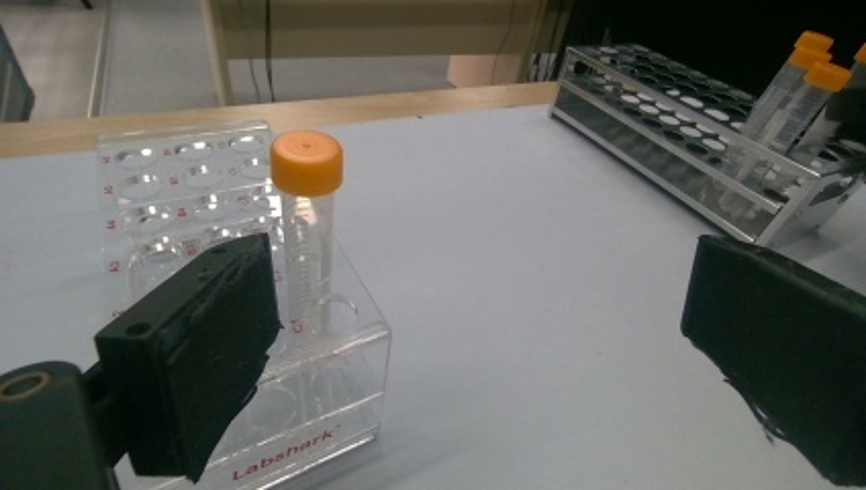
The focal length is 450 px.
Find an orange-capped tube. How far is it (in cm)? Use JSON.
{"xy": [305, 150], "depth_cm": 12.8}
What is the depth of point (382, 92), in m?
2.139
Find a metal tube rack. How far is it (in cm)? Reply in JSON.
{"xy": [662, 115], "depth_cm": 39.6}
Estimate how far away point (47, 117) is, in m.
1.597
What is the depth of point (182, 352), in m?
0.062
